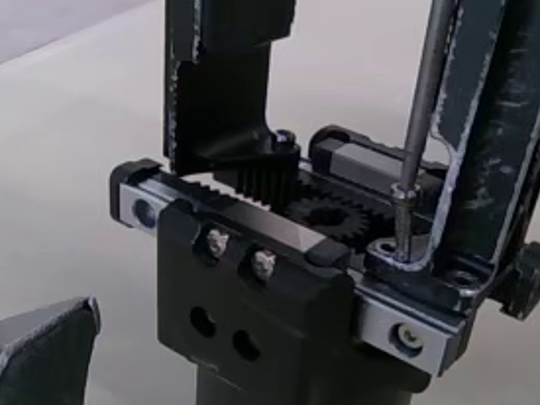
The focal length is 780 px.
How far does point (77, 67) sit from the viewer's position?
379mm

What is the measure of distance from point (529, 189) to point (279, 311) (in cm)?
4.3

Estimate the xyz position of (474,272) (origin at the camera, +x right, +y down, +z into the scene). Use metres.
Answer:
(0.033, 0.011, 0.125)

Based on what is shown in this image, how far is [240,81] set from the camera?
15.8 cm

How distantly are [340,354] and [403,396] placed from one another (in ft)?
0.111

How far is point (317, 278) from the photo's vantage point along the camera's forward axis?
121 mm

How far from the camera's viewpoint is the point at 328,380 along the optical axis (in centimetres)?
13.0

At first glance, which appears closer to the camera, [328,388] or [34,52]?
[328,388]

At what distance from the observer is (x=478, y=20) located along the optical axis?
0.356 ft

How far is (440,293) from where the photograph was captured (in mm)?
122

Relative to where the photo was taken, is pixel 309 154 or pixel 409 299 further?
pixel 309 154

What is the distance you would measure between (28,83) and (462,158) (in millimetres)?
280

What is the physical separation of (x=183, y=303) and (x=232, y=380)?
1.6 centimetres

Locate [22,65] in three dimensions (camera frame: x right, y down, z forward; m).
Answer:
(-0.115, -0.063, 0.375)

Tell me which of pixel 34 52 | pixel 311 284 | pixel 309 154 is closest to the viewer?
pixel 311 284

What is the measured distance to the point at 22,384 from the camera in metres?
0.077

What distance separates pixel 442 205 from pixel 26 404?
0.069 m

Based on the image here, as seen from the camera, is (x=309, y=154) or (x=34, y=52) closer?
(x=309, y=154)

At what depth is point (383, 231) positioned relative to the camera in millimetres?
149

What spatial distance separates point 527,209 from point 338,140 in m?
0.055

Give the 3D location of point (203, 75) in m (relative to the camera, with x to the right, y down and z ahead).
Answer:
(-0.012, -0.023, 0.148)

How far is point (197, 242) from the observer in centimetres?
13.2

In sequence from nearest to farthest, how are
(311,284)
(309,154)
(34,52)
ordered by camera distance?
(311,284), (309,154), (34,52)
